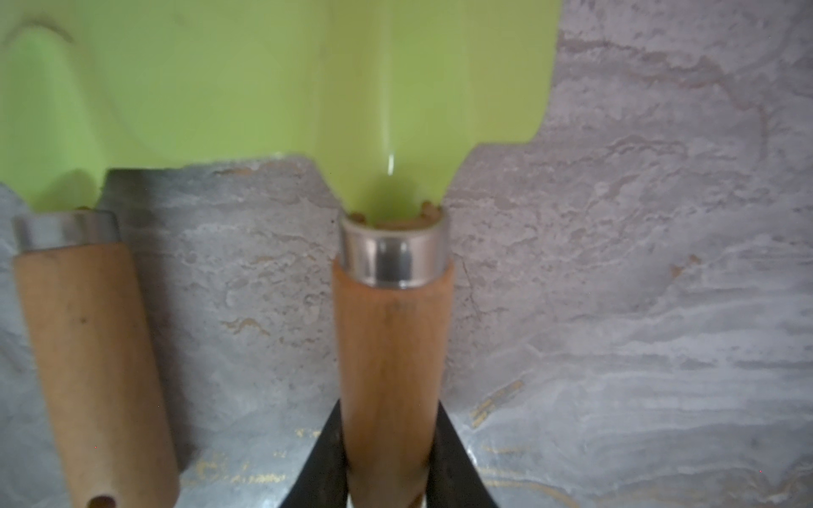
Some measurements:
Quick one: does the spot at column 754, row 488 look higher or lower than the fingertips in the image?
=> Lower.
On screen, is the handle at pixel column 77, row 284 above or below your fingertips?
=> Above.
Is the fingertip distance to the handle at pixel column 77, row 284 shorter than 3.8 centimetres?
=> Nope.
